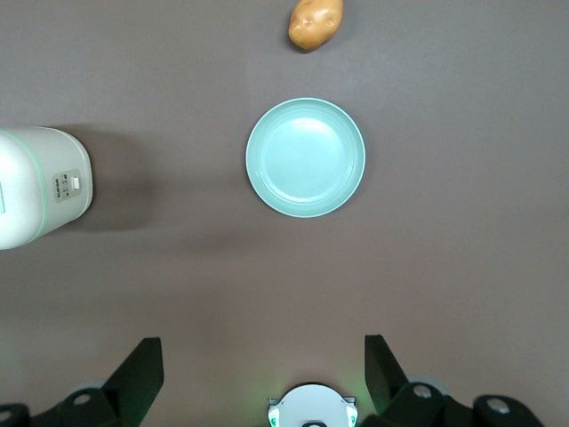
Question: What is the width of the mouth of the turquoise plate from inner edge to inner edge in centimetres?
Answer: 18.5

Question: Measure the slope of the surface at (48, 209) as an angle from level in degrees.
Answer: 87

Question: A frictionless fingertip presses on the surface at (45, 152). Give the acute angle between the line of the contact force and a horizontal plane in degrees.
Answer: 5

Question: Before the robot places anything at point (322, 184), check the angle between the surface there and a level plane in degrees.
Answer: 1

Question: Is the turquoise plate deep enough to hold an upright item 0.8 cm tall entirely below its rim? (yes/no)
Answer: yes

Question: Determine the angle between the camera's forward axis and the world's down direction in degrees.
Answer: 15

